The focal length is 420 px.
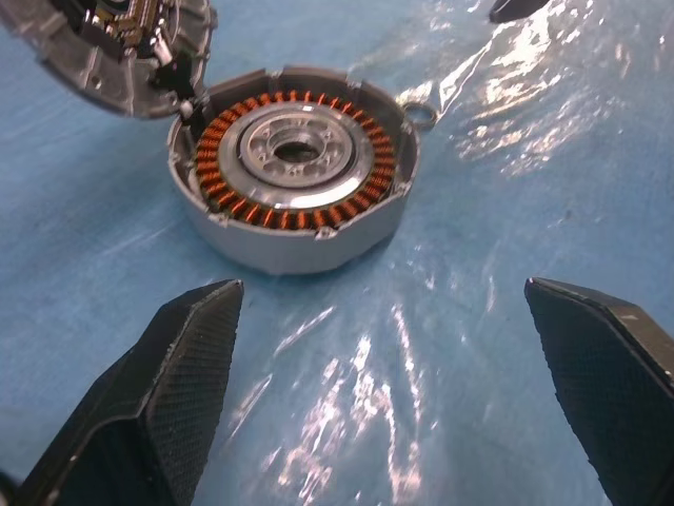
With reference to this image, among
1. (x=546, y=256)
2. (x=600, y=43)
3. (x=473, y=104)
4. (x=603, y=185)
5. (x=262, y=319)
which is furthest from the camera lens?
(x=600, y=43)

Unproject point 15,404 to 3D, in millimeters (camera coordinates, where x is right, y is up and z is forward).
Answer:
(-99, -45, 124)

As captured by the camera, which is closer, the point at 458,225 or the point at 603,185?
the point at 458,225

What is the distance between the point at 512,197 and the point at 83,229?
0.184 meters

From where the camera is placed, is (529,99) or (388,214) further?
(529,99)

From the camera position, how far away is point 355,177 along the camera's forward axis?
5.96 inches

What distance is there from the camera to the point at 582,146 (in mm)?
215

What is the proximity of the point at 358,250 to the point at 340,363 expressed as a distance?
4.0cm

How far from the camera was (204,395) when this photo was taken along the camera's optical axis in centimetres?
7.9

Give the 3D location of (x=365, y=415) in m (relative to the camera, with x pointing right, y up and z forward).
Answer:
(0.008, -0.050, 0.129)

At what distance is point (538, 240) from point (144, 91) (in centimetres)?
16.3

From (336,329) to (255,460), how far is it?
1.91 inches

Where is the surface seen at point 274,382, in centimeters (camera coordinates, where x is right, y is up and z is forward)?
(-2.1, -4.1, 13.3)

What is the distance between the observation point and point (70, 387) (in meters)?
0.128

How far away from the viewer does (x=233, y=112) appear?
171mm

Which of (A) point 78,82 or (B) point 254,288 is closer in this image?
(A) point 78,82

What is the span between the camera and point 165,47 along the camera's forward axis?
0.148 m

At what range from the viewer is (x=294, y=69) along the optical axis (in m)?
0.178

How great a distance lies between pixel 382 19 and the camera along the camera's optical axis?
0.912 ft

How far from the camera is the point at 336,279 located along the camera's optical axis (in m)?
0.157

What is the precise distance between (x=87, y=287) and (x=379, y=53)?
20.7cm

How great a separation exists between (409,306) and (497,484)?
6.2 cm

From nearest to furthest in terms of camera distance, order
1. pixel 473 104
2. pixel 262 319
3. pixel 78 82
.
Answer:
pixel 78 82
pixel 262 319
pixel 473 104
